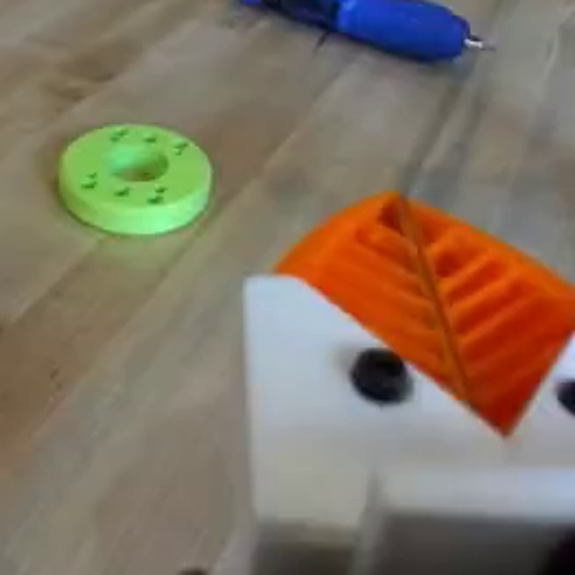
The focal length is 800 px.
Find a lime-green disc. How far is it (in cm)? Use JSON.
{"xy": [132, 171], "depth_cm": 48.0}
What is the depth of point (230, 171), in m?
0.50
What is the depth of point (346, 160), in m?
0.52
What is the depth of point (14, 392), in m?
0.35
